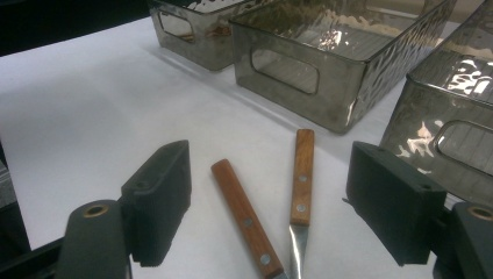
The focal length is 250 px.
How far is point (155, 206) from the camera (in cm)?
6.7
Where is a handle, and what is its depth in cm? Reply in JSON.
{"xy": [305, 135], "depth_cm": 22.8}
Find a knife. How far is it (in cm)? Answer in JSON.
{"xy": [265, 258], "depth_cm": 15.1}
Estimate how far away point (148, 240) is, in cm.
6.8
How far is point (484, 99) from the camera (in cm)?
27.0
